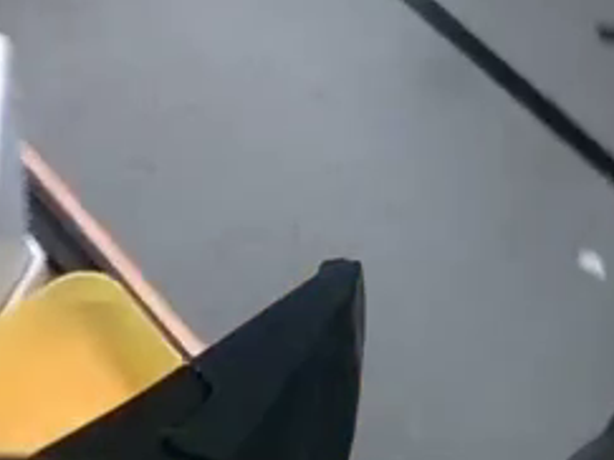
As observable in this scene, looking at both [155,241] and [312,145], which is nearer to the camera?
[155,241]

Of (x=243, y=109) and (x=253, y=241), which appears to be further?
(x=243, y=109)

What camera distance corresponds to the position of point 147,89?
159.8 centimetres

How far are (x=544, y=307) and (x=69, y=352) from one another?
1.220 metres

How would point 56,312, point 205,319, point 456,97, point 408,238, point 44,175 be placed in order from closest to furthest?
point 56,312, point 44,175, point 205,319, point 408,238, point 456,97

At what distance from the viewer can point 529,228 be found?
5.148ft

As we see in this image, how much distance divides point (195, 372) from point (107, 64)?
1611mm

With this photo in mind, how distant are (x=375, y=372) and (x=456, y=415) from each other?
152mm

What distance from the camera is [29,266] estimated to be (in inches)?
16.41

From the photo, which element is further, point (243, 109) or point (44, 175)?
point (243, 109)

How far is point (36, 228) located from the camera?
432 mm

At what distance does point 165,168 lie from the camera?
4.986 ft

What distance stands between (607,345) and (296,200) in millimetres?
631

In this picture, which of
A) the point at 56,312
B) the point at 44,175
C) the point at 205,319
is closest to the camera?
the point at 56,312

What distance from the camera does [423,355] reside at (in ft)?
4.633

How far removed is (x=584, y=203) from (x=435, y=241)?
349 mm

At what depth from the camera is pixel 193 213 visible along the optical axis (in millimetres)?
1480

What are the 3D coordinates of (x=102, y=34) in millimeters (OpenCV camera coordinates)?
(-391, -383, 1649)

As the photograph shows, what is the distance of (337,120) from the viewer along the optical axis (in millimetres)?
1630

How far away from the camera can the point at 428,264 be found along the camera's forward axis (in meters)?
1.498

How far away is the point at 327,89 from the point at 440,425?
2.308 ft

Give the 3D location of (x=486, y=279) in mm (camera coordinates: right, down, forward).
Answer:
(334, 92, 1500)

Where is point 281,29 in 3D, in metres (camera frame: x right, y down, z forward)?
(-0.051, -0.425, 1.731)
